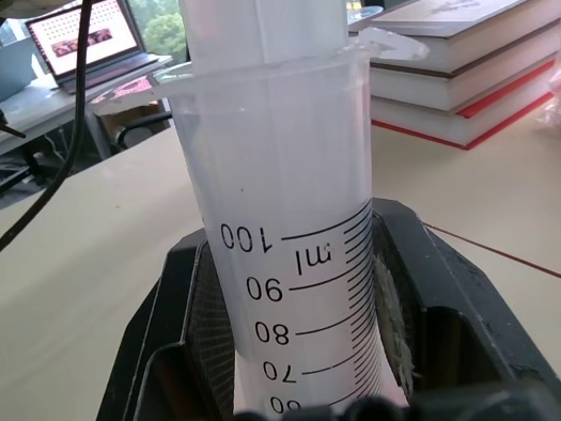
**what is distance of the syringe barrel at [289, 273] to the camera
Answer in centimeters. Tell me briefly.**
In this image, the depth of the syringe barrel at [289, 273] is roughly 7.3 cm.

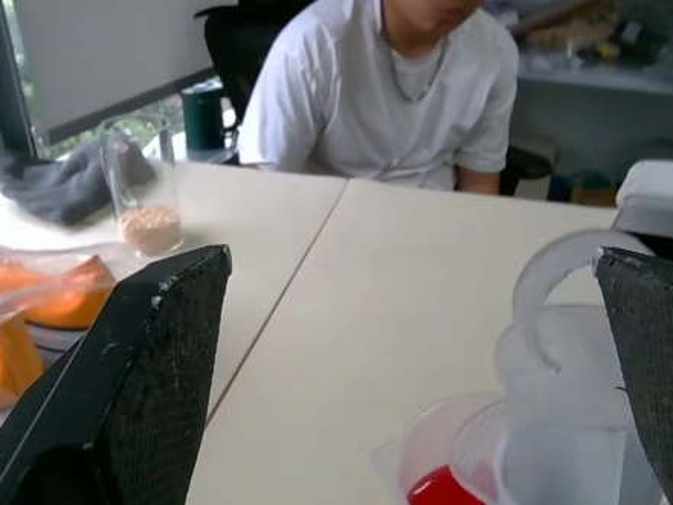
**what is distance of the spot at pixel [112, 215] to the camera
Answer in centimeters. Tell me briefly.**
In this image, the depth of the spot at pixel [112, 215] is roughly 63.8 cm.

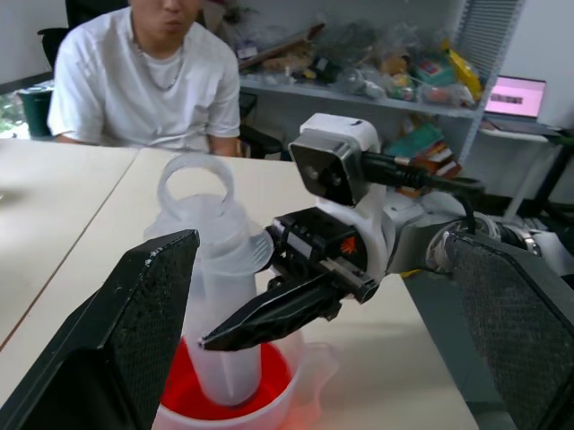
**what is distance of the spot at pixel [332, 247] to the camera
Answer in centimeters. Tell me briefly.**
In this image, the depth of the spot at pixel [332, 247] is roughly 19.8 cm.

